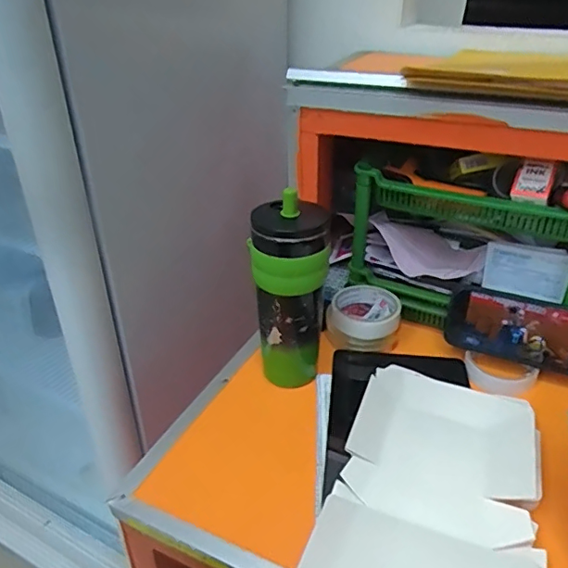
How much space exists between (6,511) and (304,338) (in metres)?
0.904

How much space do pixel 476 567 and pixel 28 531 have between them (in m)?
1.034

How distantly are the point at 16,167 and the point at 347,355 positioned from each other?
532 mm

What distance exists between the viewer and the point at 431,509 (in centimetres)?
46.7

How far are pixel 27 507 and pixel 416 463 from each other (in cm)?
93.8

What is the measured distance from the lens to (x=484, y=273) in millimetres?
714

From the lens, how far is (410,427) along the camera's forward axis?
53.4 centimetres

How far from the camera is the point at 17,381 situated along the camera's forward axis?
1.072 m

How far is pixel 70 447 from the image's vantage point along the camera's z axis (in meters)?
1.102

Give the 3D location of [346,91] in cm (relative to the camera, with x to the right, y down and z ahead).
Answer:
(7.4, -22.9, 61.8)

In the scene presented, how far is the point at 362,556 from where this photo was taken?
0.421 meters

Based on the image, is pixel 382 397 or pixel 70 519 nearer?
pixel 382 397

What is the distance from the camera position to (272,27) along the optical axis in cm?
100.1

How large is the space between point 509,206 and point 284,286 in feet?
0.913

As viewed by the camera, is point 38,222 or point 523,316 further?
point 38,222

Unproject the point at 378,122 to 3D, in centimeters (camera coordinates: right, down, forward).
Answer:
(11.0, -18.7, 60.5)

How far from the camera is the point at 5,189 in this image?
833mm

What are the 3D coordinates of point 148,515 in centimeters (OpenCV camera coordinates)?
(-12.3, 21.1, 47.8)

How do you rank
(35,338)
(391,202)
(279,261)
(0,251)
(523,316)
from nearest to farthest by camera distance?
(279,261), (523,316), (391,202), (0,251), (35,338)

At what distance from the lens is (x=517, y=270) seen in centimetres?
68.8

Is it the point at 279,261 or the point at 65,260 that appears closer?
the point at 279,261

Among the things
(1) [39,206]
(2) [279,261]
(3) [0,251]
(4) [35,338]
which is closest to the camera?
(2) [279,261]

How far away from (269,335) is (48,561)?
2.928 ft
